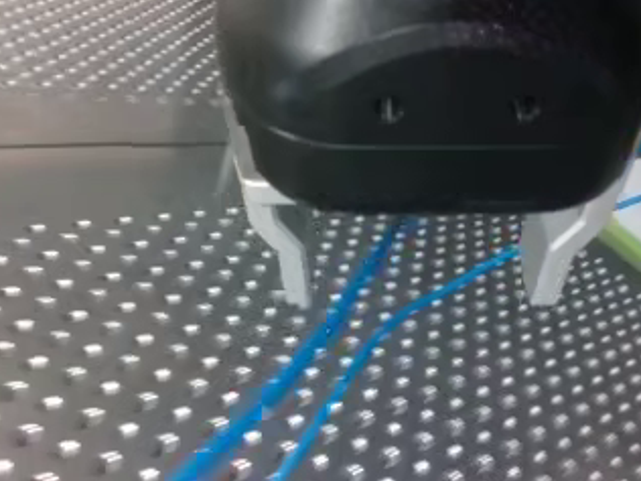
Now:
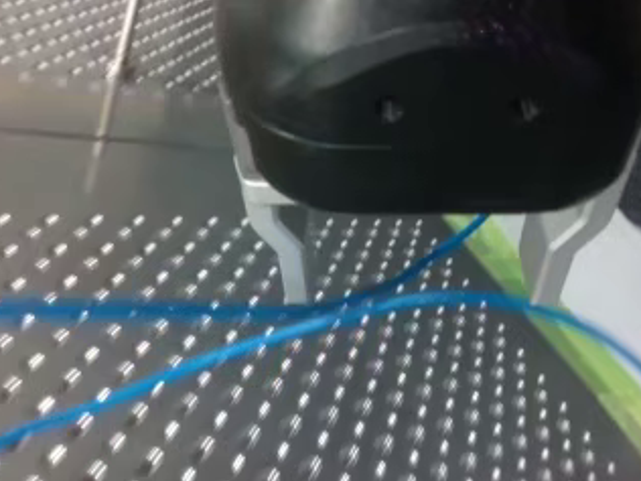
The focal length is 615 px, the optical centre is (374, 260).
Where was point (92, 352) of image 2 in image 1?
[333, 296]
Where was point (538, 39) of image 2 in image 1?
on the gripper
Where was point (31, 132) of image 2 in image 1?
[215, 142]
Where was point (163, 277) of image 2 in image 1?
[351, 241]
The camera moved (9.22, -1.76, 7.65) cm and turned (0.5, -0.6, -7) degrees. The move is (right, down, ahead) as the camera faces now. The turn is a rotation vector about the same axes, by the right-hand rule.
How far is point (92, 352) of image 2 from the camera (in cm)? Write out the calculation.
Match in image 1: (333, 296)
Lens distortion: small
Without the rotation = (333, 296) rotated by (-0.5, 0.6, 7) degrees = (335, 296)
Disparity in x = 335 - 92 = 243 px
Pixels from centre = 335 - 374 = -39 px
Depth = (focal length * move right - pixels from centre * move ahead) / disparity = (615 * 9.22 - (-39) * 7.65) / 243 = (5670.3 - (-298.35)) / 243 = 5968.65 / 243 = 24.6 cm
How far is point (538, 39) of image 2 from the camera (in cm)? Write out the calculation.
Match in image 1: it moves with the camera, so can't triangulate
Estimated depth ≈ 7.1 cm
